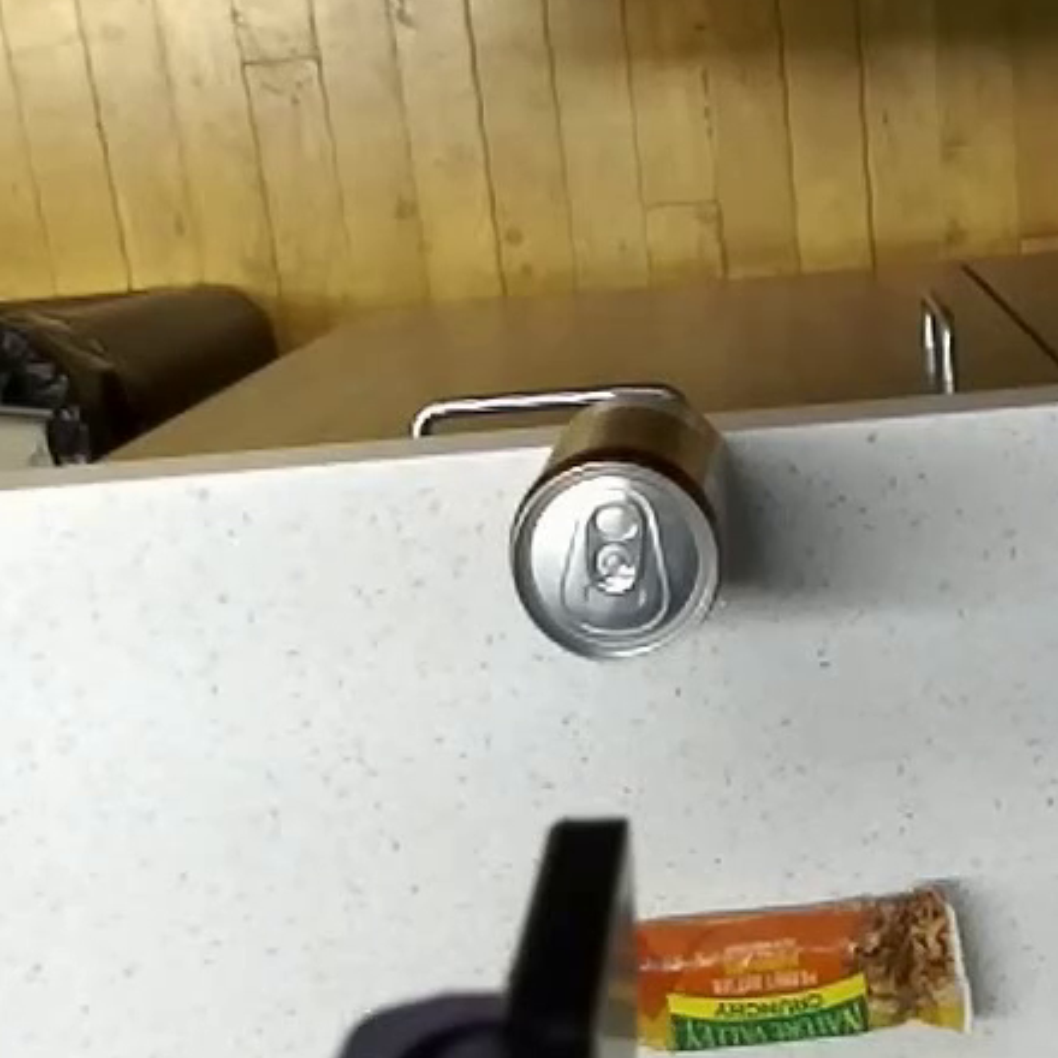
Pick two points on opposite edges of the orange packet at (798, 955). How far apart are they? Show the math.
True size ≈ 4.4 cm
Edges: (794, 908), (805, 1039)
Size in pixels = √((805 - 794)² + (1039 - 908)²) = 131 px
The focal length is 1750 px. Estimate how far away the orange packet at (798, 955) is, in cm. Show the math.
Depth = focal length × true size / size in pixels = 1750 × 4.4 / 131 = 58.8 cm
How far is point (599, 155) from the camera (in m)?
1.372
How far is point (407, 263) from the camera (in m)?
1.402
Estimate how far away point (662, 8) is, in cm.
133.5
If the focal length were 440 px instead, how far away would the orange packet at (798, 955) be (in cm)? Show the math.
Depth = focal length × true size / size in pixels = 440 × 4.4 / 131 = 14.8 cm
